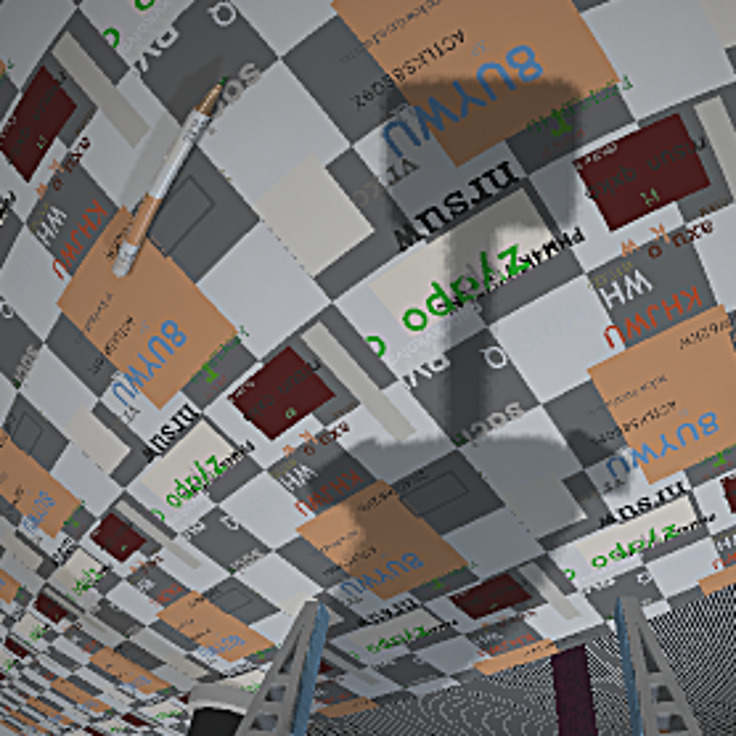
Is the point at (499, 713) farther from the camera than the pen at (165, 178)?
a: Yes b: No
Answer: a
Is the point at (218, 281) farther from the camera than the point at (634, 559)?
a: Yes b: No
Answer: b
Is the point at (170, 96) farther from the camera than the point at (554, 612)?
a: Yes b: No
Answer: b
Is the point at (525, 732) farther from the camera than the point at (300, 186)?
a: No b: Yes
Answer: b
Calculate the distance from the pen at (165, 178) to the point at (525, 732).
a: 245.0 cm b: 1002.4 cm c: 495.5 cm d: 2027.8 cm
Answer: a
